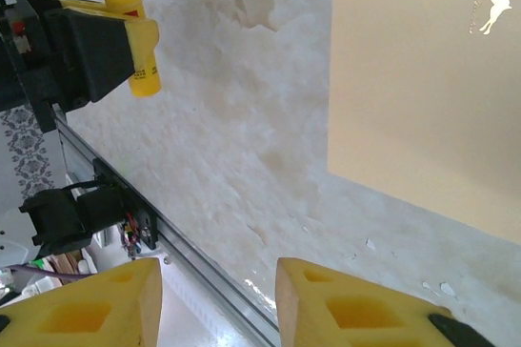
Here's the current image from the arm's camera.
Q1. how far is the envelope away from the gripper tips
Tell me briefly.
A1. Around 15.1 cm to the envelope.

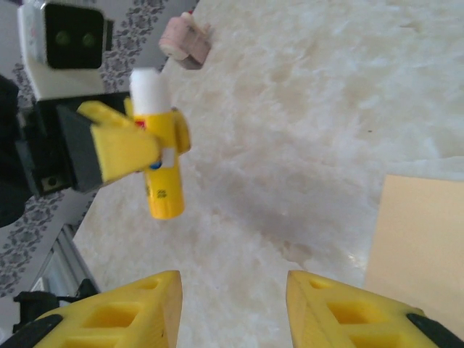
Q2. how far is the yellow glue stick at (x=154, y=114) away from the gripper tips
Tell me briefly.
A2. Around 11.6 cm to the yellow glue stick.

